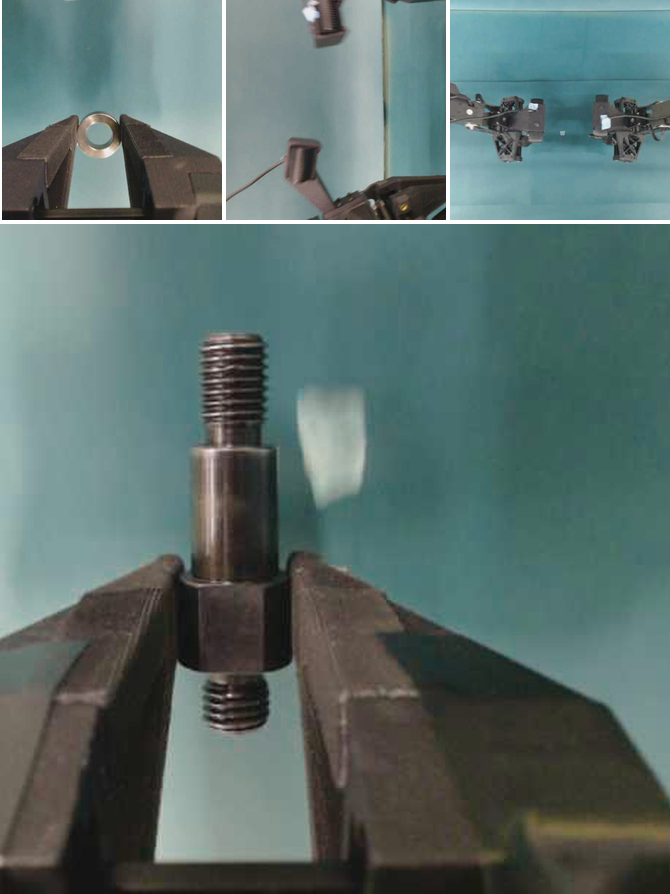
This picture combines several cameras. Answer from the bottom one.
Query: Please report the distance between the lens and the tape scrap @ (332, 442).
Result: around 17.9 cm
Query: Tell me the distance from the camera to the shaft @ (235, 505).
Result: around 15.4 cm
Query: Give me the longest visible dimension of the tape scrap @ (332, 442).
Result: around 2.1 cm
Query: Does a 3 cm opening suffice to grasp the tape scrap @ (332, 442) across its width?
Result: yep
